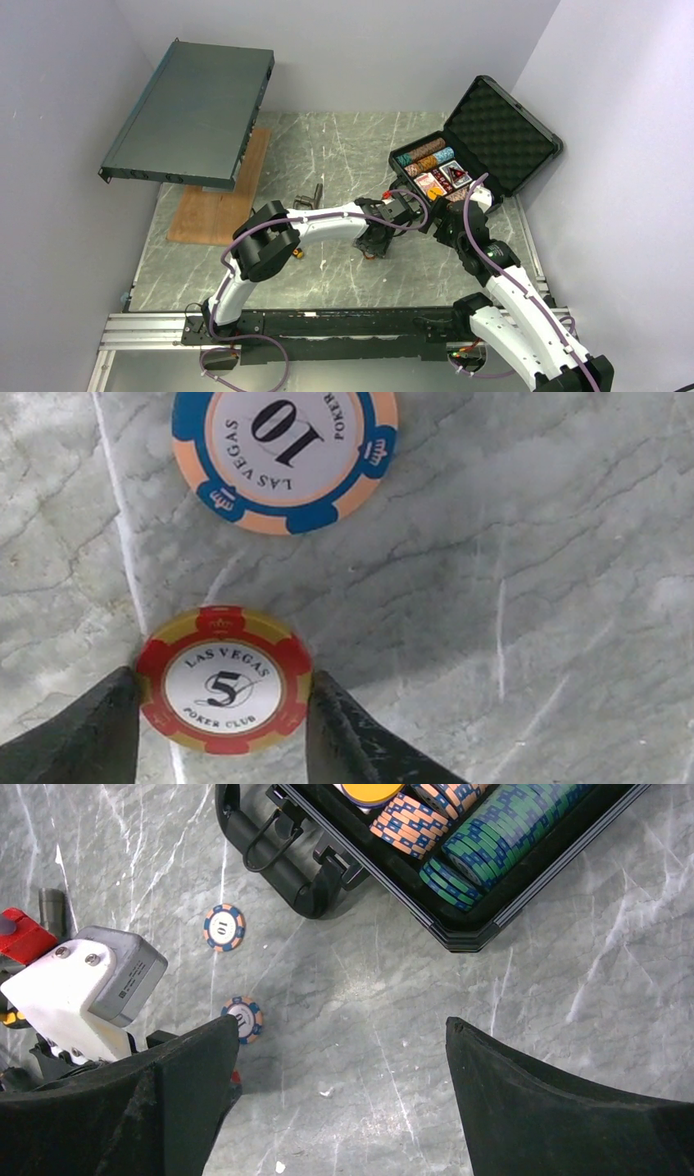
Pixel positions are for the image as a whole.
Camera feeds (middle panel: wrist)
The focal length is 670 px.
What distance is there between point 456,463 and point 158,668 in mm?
74

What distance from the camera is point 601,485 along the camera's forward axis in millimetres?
135

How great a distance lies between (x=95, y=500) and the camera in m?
0.124

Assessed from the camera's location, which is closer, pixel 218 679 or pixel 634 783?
pixel 218 679

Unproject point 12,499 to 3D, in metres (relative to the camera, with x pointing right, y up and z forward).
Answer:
(-0.064, 0.017, 0.122)

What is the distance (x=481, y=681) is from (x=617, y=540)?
0.135 feet

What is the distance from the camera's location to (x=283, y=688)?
14.8 cm

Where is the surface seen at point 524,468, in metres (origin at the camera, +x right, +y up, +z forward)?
(0.033, 0.022, 0.131)

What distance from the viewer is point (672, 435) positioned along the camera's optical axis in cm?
13.2

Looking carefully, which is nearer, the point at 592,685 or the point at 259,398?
the point at 259,398

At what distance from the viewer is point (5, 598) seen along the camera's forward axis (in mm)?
132

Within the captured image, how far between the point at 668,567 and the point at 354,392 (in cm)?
7.6

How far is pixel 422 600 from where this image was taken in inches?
5.66

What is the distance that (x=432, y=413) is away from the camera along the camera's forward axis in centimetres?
12.4

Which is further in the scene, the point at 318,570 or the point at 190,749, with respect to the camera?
the point at 190,749

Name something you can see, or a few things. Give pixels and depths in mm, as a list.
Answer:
- orange-and-blue chip [286, 422]: 119 mm
- red-and-yellow poker chip [224, 679]: 145 mm

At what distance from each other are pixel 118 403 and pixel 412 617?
7.3 centimetres

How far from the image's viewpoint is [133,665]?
0.472 feet
